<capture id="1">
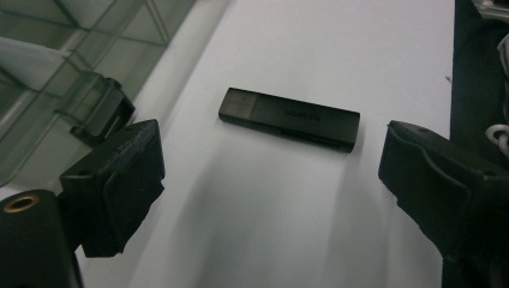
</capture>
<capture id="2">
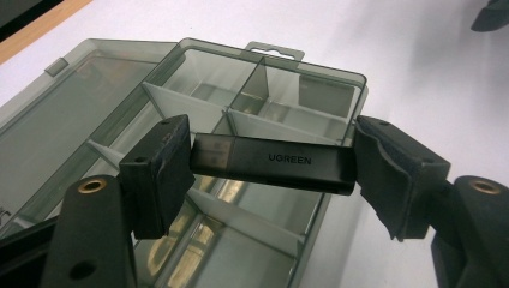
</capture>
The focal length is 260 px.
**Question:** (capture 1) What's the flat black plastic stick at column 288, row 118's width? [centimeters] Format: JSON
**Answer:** {"result_cm": 1.7}

